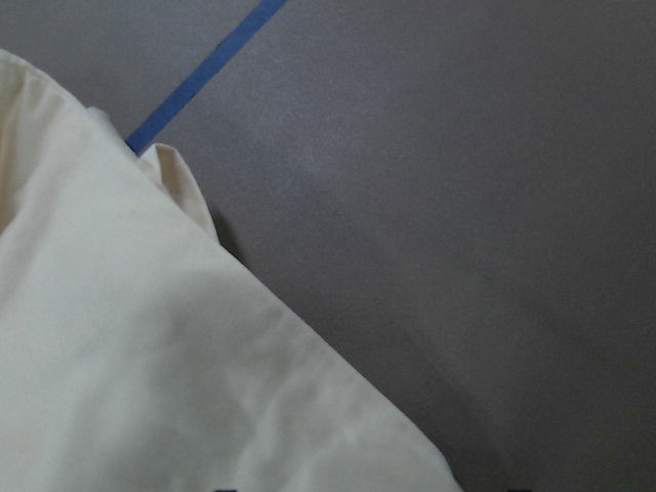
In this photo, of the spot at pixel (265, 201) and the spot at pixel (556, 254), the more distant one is the spot at pixel (265, 201).
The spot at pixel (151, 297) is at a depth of 17.3 centimeters.
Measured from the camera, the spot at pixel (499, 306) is 16.9 centimeters away.
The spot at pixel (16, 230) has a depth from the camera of 19.0 centimeters.
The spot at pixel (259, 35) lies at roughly 21.9 centimeters from the camera.
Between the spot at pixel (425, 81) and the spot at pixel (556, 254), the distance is 8.7 centimeters.
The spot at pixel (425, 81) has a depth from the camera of 19.7 centimeters.
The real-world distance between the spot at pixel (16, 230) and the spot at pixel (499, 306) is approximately 19.0 centimeters.
